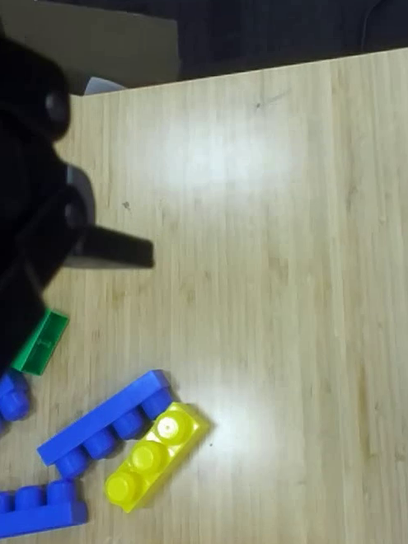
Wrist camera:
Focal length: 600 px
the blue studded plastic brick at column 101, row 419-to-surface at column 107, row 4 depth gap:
144.6 centimeters
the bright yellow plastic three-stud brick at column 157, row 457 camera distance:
47.0 centimeters
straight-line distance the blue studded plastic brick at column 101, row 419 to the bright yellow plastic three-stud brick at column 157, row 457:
6.3 centimeters
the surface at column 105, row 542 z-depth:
51.8 centimeters
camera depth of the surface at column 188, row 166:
60.4 centimeters
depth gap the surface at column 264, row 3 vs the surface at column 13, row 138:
169.2 centimeters
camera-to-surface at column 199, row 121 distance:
61.5 centimeters
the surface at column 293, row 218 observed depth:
56.3 centimeters
